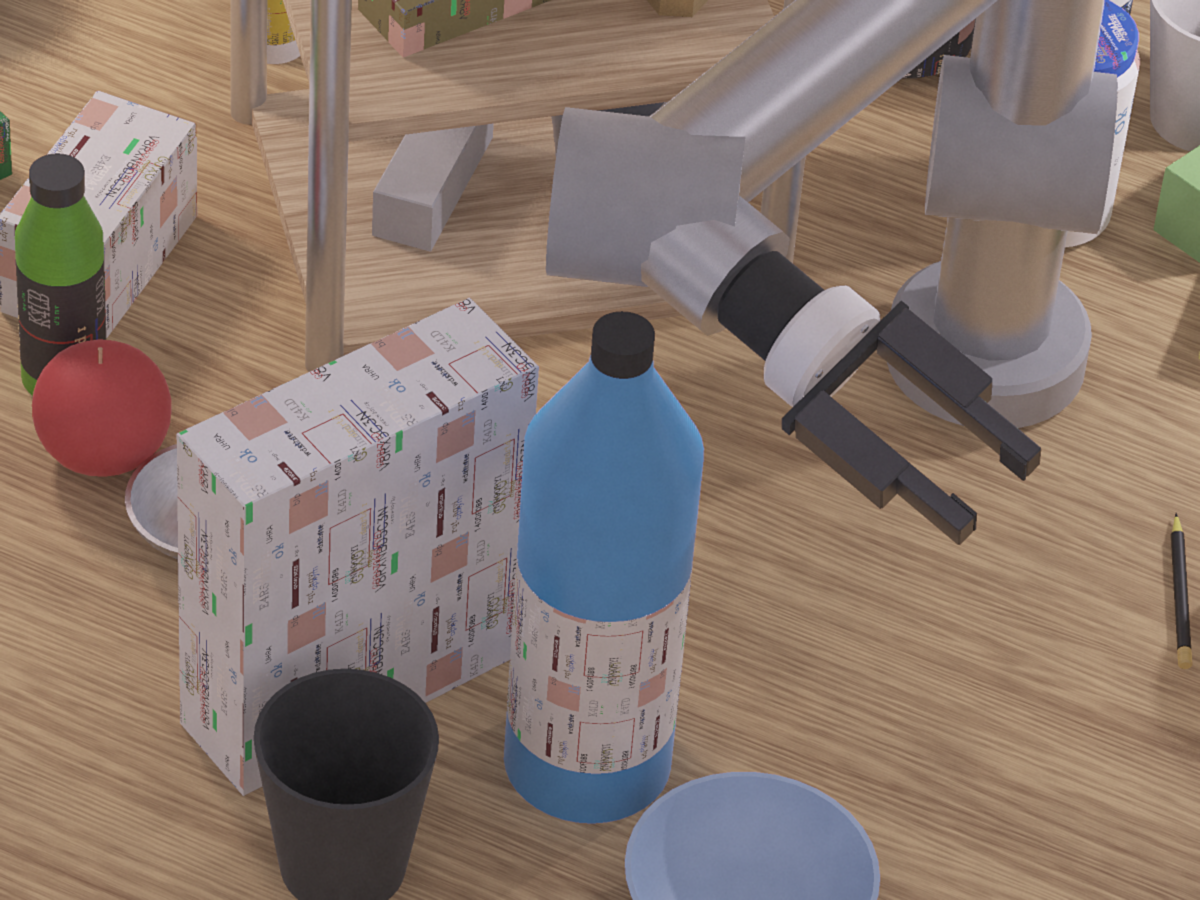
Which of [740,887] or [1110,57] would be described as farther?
[1110,57]

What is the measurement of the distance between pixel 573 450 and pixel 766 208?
0.42m

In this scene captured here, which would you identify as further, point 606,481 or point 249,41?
point 249,41

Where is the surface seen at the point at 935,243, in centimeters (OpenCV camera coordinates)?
(19.7, -12.1, 268.9)

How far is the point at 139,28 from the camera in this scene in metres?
2.78

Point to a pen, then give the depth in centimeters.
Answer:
(1181, 596), 249.1 centimeters

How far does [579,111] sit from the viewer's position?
7.749ft

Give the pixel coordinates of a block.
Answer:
[426,183]

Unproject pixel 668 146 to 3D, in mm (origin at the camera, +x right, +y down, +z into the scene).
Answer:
(35, -155, 2337)

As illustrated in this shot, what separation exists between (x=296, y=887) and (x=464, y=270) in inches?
18.24

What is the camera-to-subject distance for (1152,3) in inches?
106.57

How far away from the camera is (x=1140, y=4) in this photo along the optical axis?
9.364 feet

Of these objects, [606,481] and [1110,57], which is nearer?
[606,481]

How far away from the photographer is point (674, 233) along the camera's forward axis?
7.640 feet

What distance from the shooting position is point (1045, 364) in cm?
257.3

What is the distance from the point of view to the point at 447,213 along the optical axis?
8.706 feet

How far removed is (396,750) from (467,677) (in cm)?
12.0

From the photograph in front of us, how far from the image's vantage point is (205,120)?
8.950 feet

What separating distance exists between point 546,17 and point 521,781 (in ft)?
1.46
